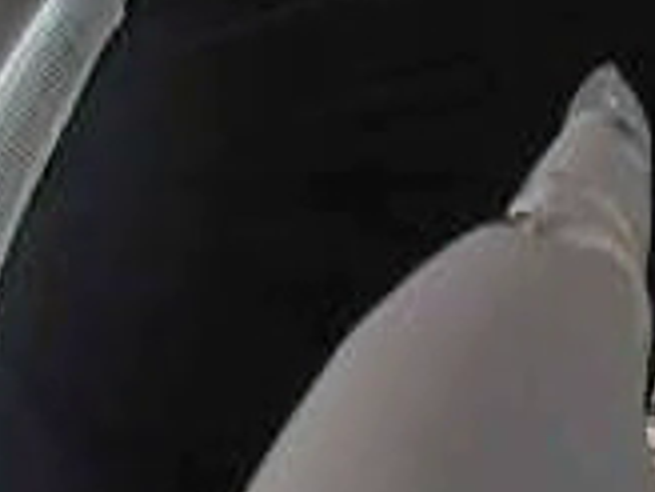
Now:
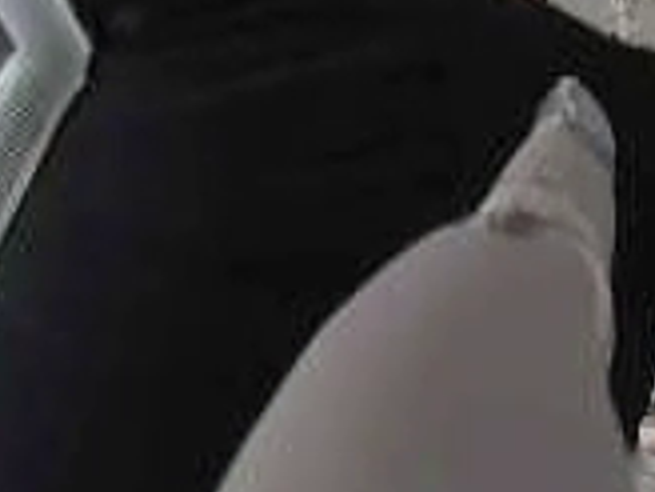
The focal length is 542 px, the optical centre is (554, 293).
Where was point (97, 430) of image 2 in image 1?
[137, 349]
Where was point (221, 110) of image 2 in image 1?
[259, 39]
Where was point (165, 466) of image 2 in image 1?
[204, 380]
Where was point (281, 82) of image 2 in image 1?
[318, 9]
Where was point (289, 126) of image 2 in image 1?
[327, 51]
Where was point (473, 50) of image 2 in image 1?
out of view
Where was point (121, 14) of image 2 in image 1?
out of view
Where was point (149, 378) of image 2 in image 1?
[189, 297]
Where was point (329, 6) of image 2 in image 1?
out of view
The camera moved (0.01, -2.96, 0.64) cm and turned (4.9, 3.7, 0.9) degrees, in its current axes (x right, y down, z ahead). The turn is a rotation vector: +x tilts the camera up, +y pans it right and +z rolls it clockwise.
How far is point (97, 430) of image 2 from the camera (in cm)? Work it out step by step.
Match in image 1: (137, 349)
Lens distortion: too large to triangulate
Depth ≈ 68.1 cm
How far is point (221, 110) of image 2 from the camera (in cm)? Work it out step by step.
Match in image 1: (259, 39)
Lens distortion: too large to triangulate
Depth ≈ 103.2 cm
